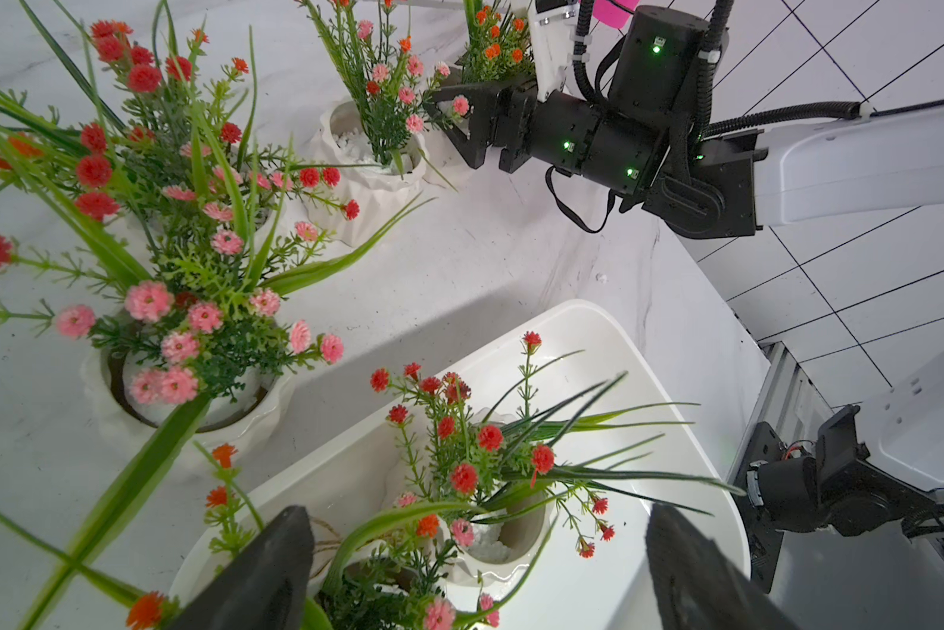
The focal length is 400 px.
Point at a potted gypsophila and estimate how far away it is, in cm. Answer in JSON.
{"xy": [199, 347], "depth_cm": 13.1}
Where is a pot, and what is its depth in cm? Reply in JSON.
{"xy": [382, 191], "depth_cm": 30.1}
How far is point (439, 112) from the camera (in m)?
0.310
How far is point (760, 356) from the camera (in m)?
0.612
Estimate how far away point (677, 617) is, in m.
0.076
